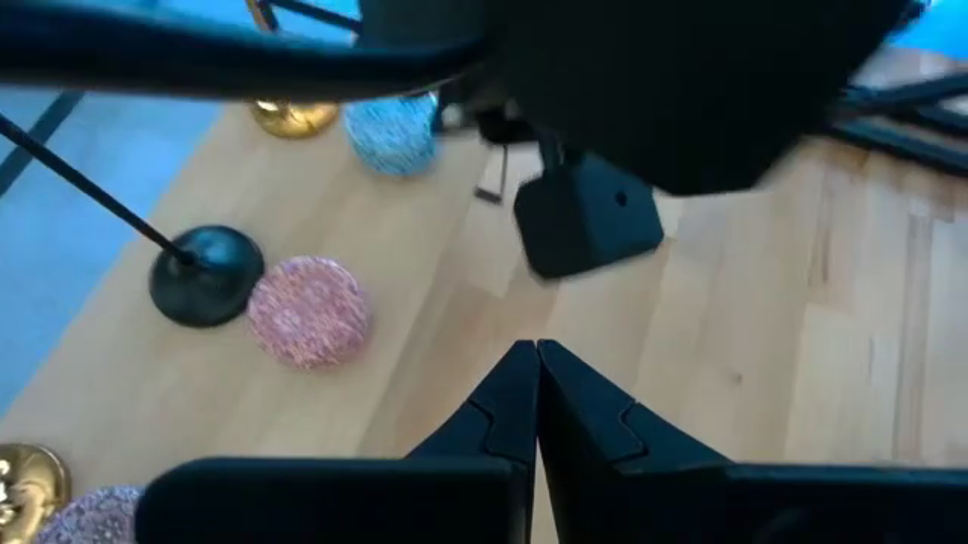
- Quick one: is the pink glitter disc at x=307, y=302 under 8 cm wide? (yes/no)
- Yes.
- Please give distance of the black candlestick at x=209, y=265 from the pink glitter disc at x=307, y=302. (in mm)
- 76 mm.
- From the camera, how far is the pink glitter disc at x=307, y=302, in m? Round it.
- 0.27 m.
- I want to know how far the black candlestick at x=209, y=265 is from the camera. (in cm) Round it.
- 29 cm.
